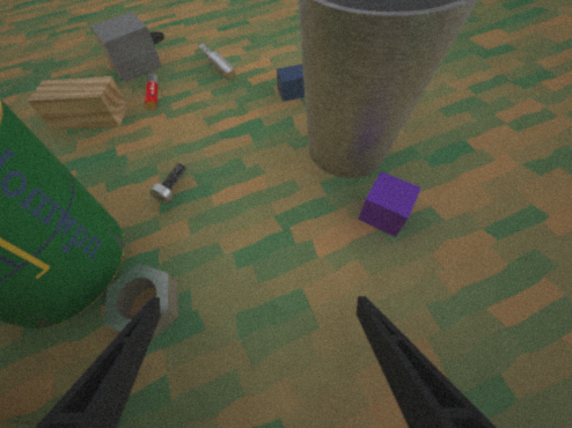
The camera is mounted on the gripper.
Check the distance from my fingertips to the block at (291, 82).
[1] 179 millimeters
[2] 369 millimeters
1

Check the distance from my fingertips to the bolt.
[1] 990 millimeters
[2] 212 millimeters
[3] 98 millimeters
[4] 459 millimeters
3

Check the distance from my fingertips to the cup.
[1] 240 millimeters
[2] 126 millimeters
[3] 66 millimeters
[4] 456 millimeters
2

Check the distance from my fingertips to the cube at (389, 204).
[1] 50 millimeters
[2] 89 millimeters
2

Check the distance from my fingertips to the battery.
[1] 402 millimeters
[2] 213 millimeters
2

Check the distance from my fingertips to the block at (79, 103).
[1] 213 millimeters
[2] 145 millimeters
1

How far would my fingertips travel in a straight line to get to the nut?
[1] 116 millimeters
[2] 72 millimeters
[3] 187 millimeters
2

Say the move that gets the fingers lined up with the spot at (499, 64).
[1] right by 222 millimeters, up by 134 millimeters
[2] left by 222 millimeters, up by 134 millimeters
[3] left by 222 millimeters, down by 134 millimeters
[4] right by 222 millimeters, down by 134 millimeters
1

